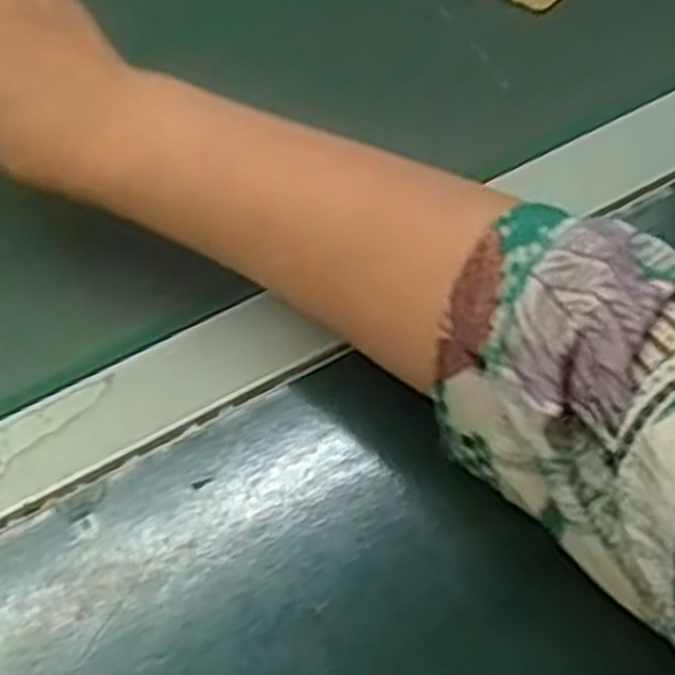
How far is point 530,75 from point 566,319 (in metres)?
0.206

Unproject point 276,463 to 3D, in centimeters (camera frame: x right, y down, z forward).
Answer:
(-2.4, 4.9, 39.7)

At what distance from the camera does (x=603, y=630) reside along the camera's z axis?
1.200ft

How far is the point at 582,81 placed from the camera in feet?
1.589

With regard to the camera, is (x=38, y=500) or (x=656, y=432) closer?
(x=656, y=432)

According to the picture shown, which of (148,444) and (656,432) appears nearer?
(656,432)

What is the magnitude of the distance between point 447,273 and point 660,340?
0.235 feet

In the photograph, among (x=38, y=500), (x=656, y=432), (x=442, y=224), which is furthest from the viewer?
(x=38, y=500)

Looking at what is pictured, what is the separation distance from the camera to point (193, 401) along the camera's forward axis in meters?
0.404

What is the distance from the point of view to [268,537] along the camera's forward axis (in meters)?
0.382

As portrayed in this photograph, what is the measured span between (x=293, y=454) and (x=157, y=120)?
13.8 centimetres

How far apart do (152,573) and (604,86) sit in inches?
11.98

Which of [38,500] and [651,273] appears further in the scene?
[38,500]

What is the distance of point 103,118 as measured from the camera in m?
0.374

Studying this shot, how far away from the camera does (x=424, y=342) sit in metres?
0.350

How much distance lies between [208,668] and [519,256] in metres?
0.179

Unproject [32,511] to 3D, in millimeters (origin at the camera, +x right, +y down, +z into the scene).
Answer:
(-116, 66, 386)

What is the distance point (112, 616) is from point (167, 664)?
0.027 metres

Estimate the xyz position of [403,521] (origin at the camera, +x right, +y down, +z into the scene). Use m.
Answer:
(0.025, 0.069, 0.390)

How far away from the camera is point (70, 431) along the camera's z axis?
40.0 centimetres

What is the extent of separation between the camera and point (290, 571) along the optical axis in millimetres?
377

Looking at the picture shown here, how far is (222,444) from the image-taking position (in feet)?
1.310

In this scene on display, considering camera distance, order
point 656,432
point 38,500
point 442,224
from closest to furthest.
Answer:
point 656,432 < point 442,224 < point 38,500
